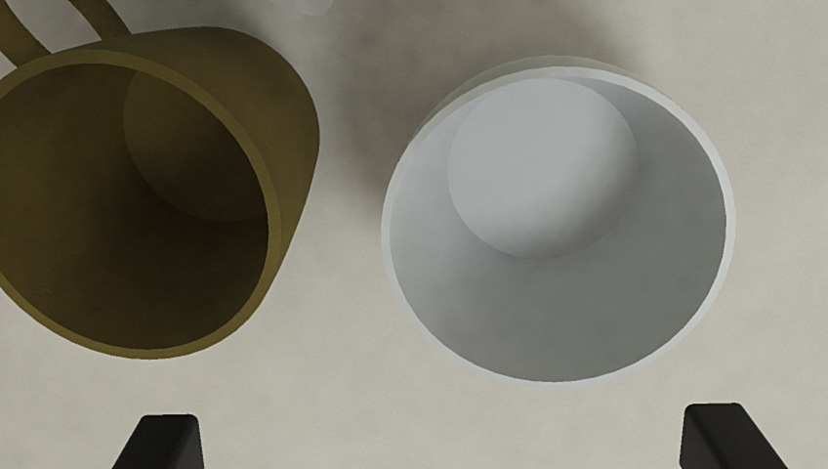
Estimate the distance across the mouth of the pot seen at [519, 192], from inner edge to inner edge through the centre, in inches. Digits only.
4

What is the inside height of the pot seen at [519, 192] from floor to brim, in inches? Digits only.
3

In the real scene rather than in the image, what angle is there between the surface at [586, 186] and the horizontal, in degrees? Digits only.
0

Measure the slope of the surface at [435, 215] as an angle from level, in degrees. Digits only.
69

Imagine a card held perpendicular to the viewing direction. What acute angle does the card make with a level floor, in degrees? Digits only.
24

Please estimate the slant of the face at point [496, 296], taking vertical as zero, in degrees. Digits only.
16

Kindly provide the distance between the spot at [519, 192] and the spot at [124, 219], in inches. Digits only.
6

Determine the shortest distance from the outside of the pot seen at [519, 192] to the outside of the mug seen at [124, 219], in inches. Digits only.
1

